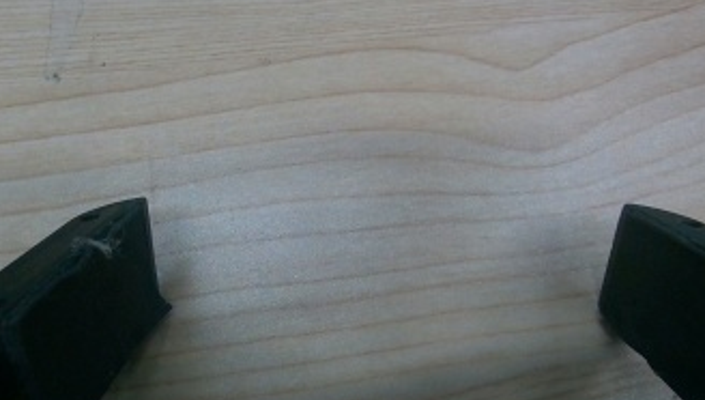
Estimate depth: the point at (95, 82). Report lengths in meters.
0.115 m, roughly.
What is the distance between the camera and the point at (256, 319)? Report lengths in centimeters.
9.2 cm from the camera.
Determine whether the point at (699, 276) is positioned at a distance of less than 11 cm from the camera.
yes
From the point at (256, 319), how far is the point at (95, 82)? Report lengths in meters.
Roughly 0.074 m in a straight line.
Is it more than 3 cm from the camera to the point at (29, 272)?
yes
